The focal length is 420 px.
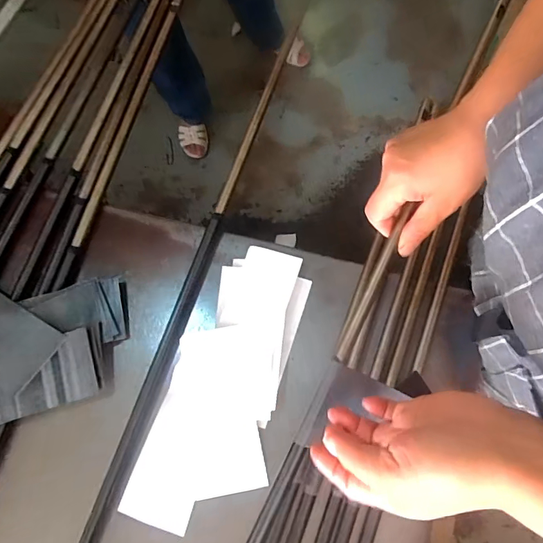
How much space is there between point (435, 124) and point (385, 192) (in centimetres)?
7.0

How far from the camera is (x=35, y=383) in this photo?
0.459 meters

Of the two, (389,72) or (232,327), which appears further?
(389,72)

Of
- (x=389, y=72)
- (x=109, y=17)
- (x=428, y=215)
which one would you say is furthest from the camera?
(x=389, y=72)

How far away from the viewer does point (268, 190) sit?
136.9 centimetres

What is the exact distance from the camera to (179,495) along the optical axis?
1.392ft

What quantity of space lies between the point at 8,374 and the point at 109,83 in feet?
1.187

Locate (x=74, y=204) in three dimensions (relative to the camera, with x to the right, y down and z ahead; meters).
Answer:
(-0.221, -0.077, 0.524)

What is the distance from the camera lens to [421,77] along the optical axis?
1.392 m

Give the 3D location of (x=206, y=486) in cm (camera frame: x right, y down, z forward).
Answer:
(-6.0, 21.0, 42.1)

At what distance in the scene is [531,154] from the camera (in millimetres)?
204

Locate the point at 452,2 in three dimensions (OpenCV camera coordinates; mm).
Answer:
(630, -932, 1383)

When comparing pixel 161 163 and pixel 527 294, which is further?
pixel 161 163

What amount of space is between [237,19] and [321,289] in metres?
1.324

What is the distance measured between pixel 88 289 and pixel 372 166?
1066mm

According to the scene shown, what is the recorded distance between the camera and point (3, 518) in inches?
17.74

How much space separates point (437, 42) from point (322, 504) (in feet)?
4.964

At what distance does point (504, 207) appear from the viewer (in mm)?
227

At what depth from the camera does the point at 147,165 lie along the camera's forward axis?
142.6cm

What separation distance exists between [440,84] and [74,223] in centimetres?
132.6

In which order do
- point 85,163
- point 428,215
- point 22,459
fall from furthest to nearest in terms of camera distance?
point 85,163, point 22,459, point 428,215

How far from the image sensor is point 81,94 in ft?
1.861

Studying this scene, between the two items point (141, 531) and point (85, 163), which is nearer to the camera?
point (141, 531)
